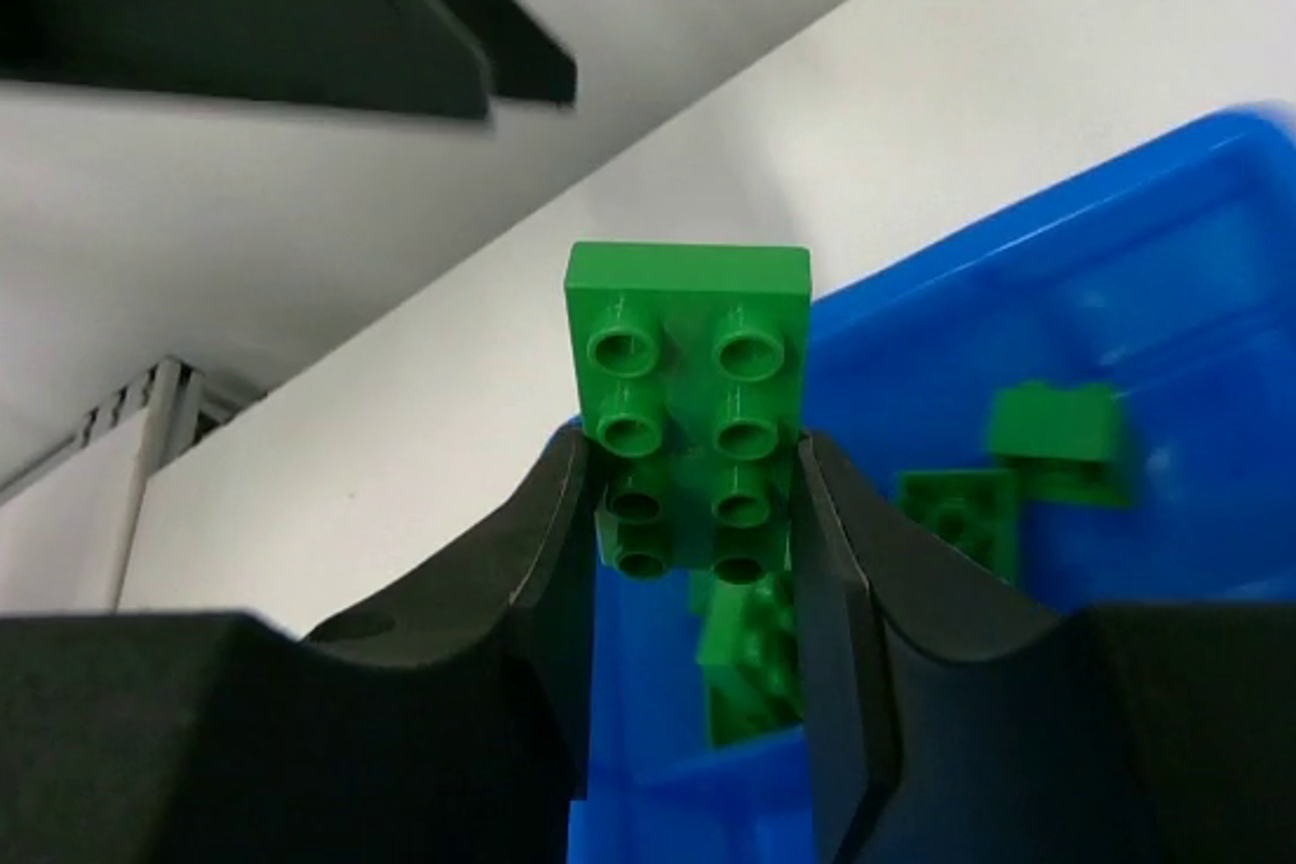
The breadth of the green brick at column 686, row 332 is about 3.1 cm.
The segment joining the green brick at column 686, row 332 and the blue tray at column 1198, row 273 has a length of 16.3 cm.
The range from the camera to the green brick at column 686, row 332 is 12.3 cm.
